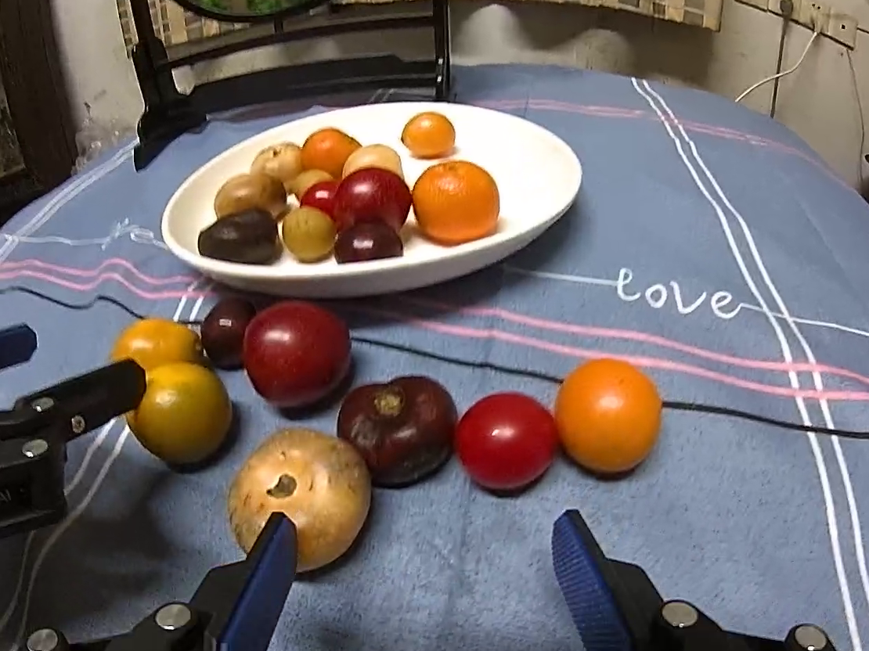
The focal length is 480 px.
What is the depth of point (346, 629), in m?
0.130
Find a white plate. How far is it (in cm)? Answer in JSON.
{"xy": [535, 170], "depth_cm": 27.7}
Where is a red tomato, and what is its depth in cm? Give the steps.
Position in the image: (505, 435)
Edge pixels: (463, 463), (551, 417)
Apparent size = √((551 - 463)² + (463 - 417)²) = 99 px
Actual size ≈ 3.2 cm
Depth = focal length × actual size / apparent size = 480 × 3.2 / 99 = 15.5 cm
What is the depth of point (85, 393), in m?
0.121
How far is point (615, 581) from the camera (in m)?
0.085
